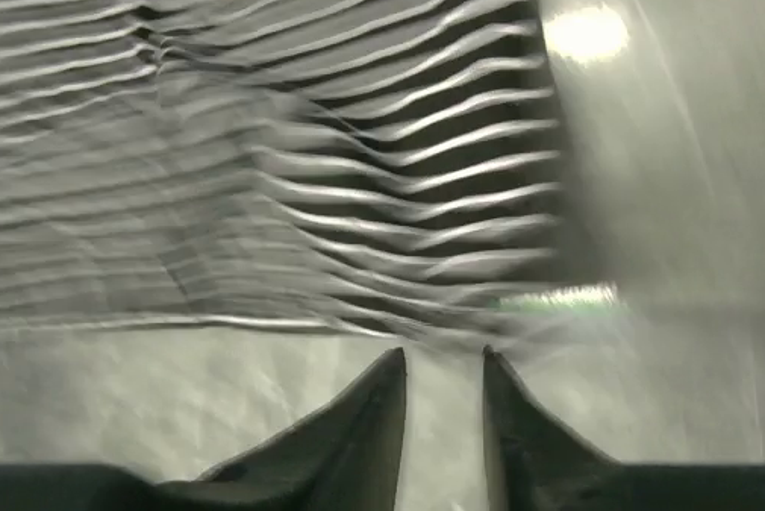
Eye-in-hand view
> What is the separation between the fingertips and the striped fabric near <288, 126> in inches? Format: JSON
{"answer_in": 5.4}
